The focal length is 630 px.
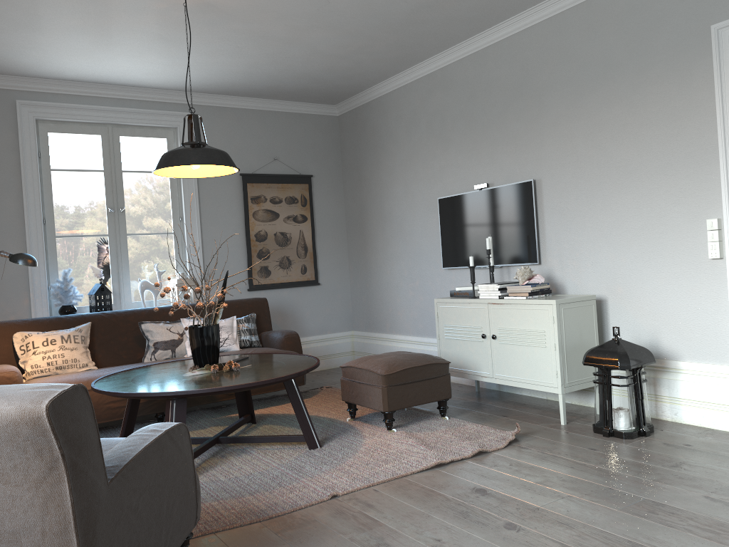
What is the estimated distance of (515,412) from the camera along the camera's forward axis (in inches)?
165

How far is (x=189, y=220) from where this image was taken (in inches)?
229

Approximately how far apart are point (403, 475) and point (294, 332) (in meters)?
2.26

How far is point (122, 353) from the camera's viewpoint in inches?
190

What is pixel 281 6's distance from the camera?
406 cm

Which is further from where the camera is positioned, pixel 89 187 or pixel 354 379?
pixel 89 187

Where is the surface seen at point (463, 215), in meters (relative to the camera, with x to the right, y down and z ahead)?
(0.81, -0.44, 5.13)

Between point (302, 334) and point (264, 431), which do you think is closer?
point (264, 431)

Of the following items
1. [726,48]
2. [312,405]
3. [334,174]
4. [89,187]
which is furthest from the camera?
[334,174]

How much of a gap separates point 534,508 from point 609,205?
2.19m

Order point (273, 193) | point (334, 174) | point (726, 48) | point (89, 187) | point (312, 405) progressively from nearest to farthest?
1. point (726, 48)
2. point (312, 405)
3. point (89, 187)
4. point (273, 193)
5. point (334, 174)

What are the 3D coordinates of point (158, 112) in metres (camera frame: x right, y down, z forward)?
(-1.85, -1.40, 5.67)

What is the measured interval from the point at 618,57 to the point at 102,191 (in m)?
4.19

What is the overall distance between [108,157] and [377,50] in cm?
250

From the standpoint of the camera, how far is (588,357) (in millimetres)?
3577

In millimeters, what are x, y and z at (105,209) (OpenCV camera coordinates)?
(-2245, -517, 5476)

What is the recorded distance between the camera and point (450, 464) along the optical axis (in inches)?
127

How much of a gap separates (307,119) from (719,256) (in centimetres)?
426

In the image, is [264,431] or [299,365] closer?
[299,365]

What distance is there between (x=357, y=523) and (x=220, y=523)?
23.0 inches

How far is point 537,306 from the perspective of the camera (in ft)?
12.8

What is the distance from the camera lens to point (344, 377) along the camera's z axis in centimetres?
418

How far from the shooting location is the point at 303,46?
4813 mm
